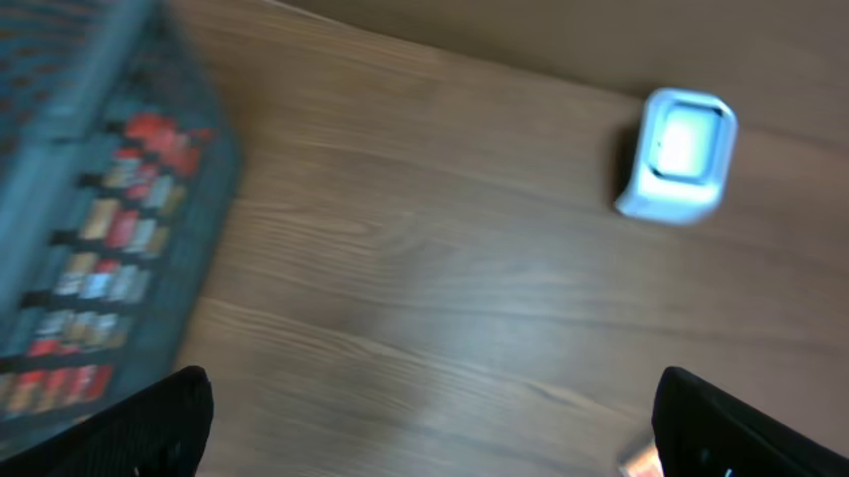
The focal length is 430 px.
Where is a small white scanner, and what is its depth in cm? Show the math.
Position in the image: (687, 133)
Endpoints: (661, 222), (701, 93)
Apparent span = √((701 − 661)² + (222 − 93)²) = 135 px
Actual span ≈ 14.4 cm
Depth = focal length × actual span / apparent span = 430 × 14.4 / 135 = 45.9 cm
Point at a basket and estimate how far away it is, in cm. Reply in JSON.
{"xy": [120, 151], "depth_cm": 28.0}
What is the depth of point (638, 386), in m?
0.467
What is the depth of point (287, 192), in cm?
50.1
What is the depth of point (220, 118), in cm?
41.7
